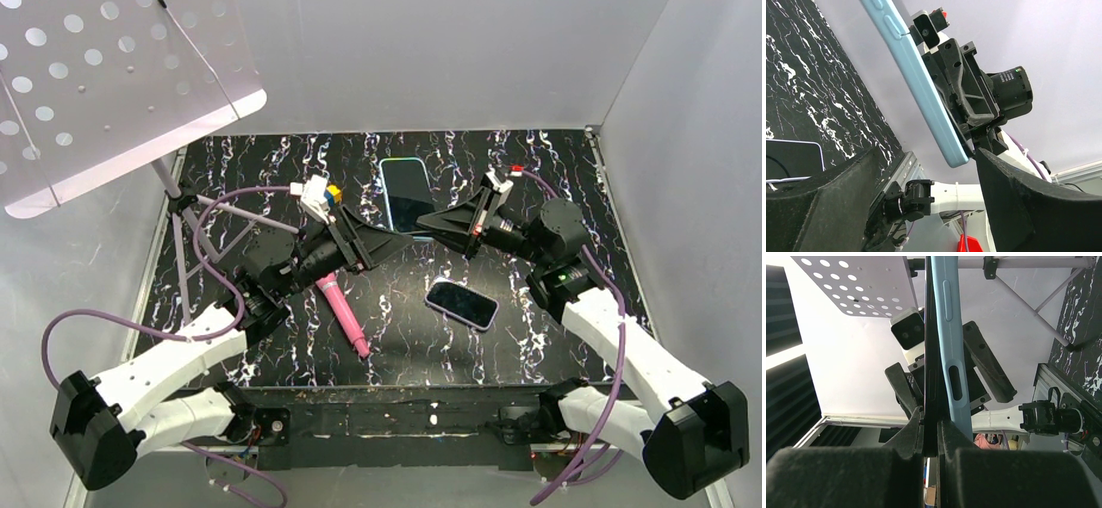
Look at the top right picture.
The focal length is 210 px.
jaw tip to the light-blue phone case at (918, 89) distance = 6 cm.
